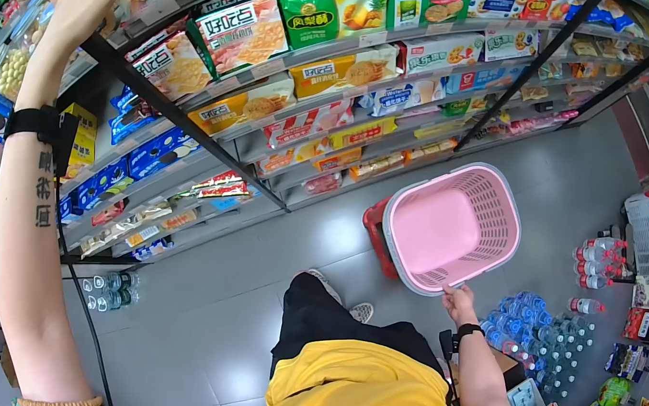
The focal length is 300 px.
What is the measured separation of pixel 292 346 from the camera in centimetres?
58.3

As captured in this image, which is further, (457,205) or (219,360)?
(219,360)

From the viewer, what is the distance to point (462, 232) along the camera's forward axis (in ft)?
3.331

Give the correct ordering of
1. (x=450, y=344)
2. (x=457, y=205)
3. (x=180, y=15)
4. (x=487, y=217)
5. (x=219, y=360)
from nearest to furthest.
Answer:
1. (x=180, y=15)
2. (x=450, y=344)
3. (x=487, y=217)
4. (x=457, y=205)
5. (x=219, y=360)

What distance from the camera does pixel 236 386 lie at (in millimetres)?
1381

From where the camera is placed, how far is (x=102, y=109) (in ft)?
1.671

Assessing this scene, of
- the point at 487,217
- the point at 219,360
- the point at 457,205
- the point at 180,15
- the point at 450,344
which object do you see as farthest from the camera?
the point at 219,360

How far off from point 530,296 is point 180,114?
5.874 feet

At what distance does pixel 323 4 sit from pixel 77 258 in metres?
1.290

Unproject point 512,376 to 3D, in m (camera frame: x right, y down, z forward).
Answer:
(0.862, 0.778, 0.969)

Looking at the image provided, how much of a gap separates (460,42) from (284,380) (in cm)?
80.2

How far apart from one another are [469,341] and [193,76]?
73.9 cm

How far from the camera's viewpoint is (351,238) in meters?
1.658

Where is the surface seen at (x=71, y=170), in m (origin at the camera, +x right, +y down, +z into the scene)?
(-0.531, -0.083, 0.444)

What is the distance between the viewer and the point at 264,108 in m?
0.595

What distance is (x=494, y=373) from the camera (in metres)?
0.410

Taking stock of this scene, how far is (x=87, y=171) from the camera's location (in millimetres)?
484

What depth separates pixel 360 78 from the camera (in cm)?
59.8

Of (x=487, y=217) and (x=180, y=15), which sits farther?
(x=487, y=217)

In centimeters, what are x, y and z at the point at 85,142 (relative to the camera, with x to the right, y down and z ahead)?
(-50.2, -14.0, 45.8)

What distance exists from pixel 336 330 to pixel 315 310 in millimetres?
82

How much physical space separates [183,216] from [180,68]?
0.864m

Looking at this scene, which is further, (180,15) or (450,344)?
(450,344)
